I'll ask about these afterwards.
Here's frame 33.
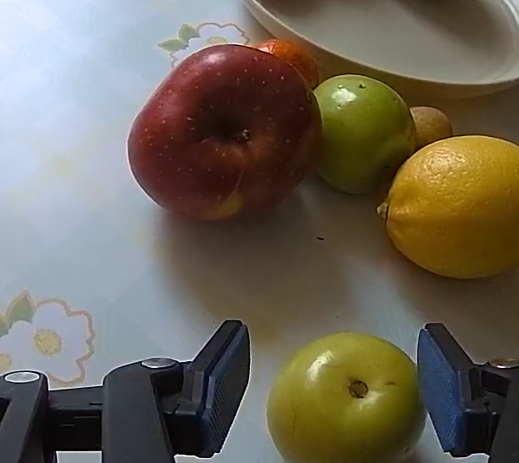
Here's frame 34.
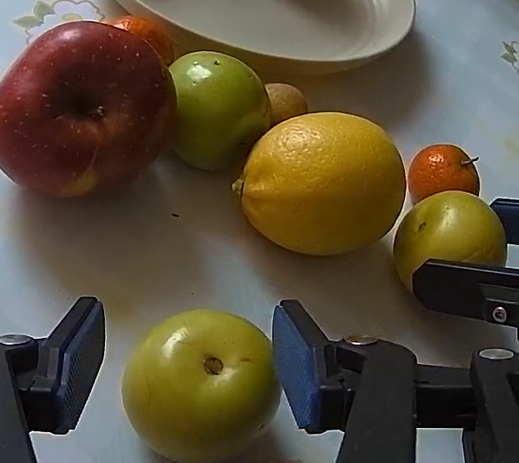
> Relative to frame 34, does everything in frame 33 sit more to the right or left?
right
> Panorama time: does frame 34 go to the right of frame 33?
yes
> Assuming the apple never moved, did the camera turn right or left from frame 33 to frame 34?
right
